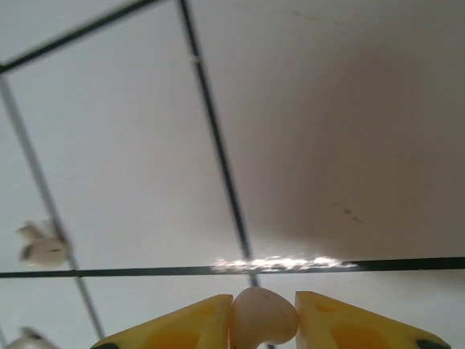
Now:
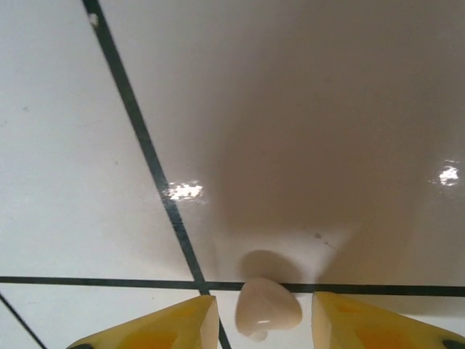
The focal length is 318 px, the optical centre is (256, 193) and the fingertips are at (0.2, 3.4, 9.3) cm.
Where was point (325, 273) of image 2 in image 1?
[353, 250]
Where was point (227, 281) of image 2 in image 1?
[273, 264]
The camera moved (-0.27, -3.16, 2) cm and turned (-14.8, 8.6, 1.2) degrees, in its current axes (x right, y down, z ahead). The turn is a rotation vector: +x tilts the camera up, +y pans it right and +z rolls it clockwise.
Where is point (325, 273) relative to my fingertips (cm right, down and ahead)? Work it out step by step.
Same point in image 1: (353, 250)
Lens distortion: small
With the camera's turn undone = (353, 250) rotated by (14.8, -8.6, -1.2) degrees = (302, 165)
Parallax in y = 165 − 273 = -108 px
Pixels from centre = 165 − 193 = -28 px
Depth = (focal length × move down − pixels from centre × move ahead) / parallax = (318 × (-3.16) − (-28) × 2) / (-108) = (-1004.88 − (-56)) / (-108) = -948.88 / (-108) = 8.8 cm
Right of the camera = (x − centre x) × depth / focal length = (325 − 256) × 8.8 / 318 = 1.9 cm
Down from the camera = (y − centre y) × depth / focal length = (273 − 193) × 8.8 / 318 = 2.2 cm
Offset = (right, down, depth) − fingertips = (1.9, 2.2, 8.8) − (0.2, 3.4, 9.3) = (1.7, -1.2, -0.5) cm
Between the fingers? maybe
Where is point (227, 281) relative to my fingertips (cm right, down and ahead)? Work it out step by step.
Same point in image 1: (273, 264)
Lens distortion: small
With the camera's turn undone = (273, 264) rotated by (14.8, -8.6, -1.2) degrees = (226, 181)
Parallax in y = 181 − 281 = -100 px
Pixels from centre = 181 − 193 = -12 px
Depth = (focal length × move down − pixels from centre × move ahead) / parallax = (318 × (-3.16) − (-12) × 2) / (-100) = (-1004.88 − (-24)) / (-100) = -980.88 / (-100) = 9.8 cm
Right of the camera = (x − centre x) × depth / focal length = (227 − 256) × 9.8 / 318 = -0.9 cm
Down from the camera = (y − centre y) × depth / focal length = (281 − 193) × 9.8 / 318 = 2.7 cm
Offset = (right, down, depth) − fingertips = (-0.9, 2.7, 9.8) − (0.2, 3.4, 9.3) = (-1.1, -0.7, 0.5) cm
Between the fingers? maybe
